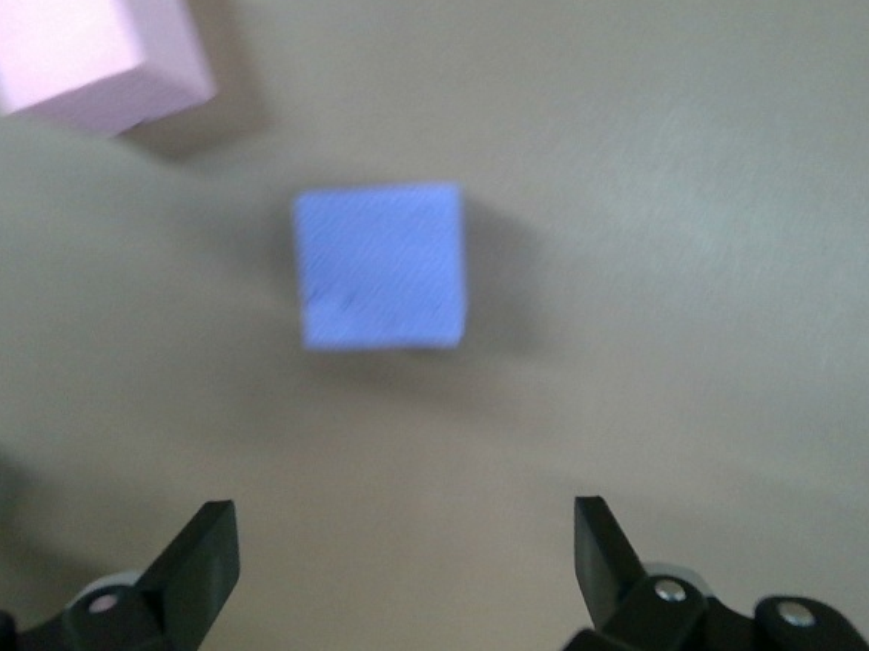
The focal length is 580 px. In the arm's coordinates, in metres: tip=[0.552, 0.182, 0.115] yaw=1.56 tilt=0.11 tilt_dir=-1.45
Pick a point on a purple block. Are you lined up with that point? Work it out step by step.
Purple block: at (380, 267)
Spot straight below the gripper: (447, 386)
Gap right in the image ≈ -0.019 m
Gap up in the image ≈ 0.064 m
Image right, in the arm's axes = (cos(yaw), sin(yaw)) = (cos(1.56), sin(1.56)) = (0.011, 1.000)
Image up, in the arm's axes = (-sin(yaw), cos(yaw)) = (-1.000, 0.011)
Move = gap right * image right + gap up * image up = -0.019 * (0.011, 1.000) + 0.064 * (-1.000, 0.011) = (-0.064, -0.018) m
Target = tip + move = (0.552, 0.182) + (-0.064, -0.018) = (0.488, 0.164) m
Distance to move = sqrt((-0.064)^2 + (-0.018)^2) = 0.066 m
Lined up (within 0.02 m)? 0.066 >= 0.02, so no
